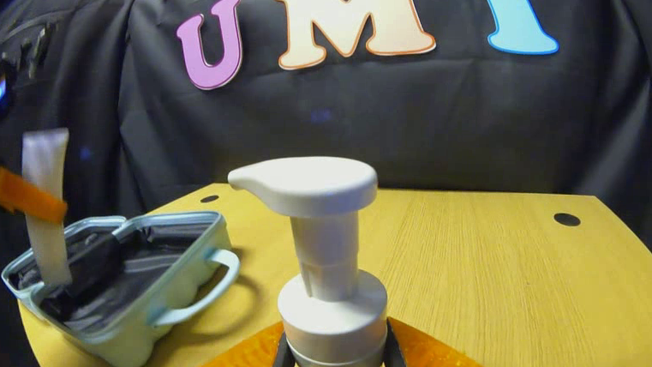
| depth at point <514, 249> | 344 mm |
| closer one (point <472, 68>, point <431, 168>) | point <472, 68> |
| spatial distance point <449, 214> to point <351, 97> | 369 mm |
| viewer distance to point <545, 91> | 443 mm |
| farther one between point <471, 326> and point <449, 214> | point <449, 214> |
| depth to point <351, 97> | 616 mm |
